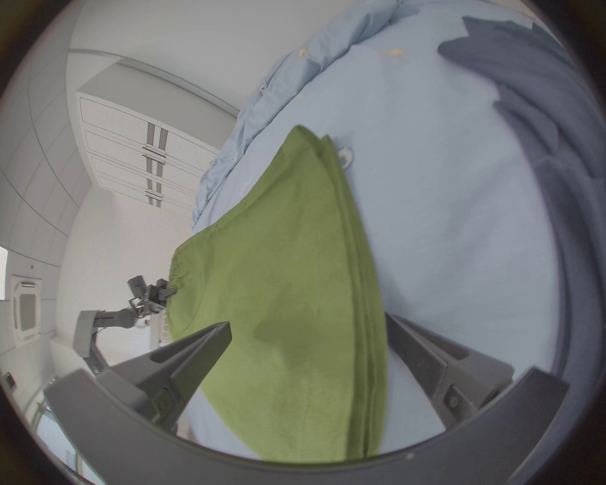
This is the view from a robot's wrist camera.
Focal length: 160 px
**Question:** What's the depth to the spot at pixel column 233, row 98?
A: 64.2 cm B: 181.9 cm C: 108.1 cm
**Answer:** C

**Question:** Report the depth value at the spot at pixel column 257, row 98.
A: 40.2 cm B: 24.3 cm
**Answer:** A

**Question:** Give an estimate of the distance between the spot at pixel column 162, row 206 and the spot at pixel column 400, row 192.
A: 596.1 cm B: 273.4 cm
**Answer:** B

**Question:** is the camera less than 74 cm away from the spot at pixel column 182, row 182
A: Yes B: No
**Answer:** B

